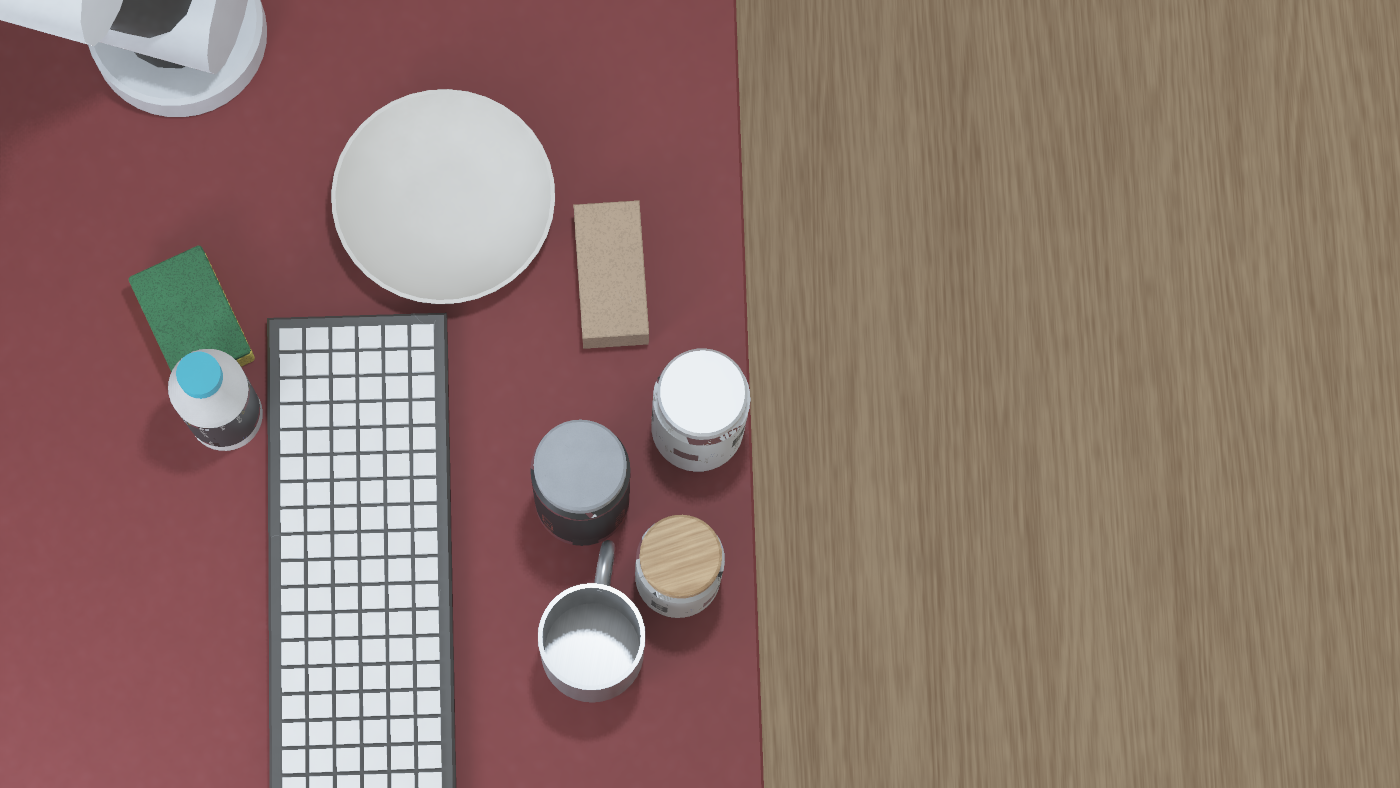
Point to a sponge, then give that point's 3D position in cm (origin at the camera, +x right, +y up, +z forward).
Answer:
(189, 308), at (-36.7, 6.1, 201.8)

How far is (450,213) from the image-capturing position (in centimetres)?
206.5

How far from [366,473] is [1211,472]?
1211mm

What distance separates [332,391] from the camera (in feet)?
6.64

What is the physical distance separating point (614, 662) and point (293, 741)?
23.2 centimetres

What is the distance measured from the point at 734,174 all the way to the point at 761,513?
0.88 meters

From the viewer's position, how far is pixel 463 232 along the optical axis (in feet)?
6.77

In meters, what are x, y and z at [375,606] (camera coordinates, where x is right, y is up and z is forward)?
(-0.230, -0.151, 1.989)

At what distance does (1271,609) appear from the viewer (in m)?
2.91

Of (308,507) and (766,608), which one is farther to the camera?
(766,608)

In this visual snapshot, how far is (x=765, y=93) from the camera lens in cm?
301.3

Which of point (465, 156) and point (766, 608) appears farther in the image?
point (766, 608)

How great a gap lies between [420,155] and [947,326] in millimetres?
1012

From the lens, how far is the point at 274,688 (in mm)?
1978

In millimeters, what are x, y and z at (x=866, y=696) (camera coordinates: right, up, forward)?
(171, -310, 2879)

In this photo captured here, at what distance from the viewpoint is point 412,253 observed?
2.06 metres

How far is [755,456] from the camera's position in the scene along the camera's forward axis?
115.29 inches

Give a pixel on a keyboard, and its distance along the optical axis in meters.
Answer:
(360, 553), 2.000 meters
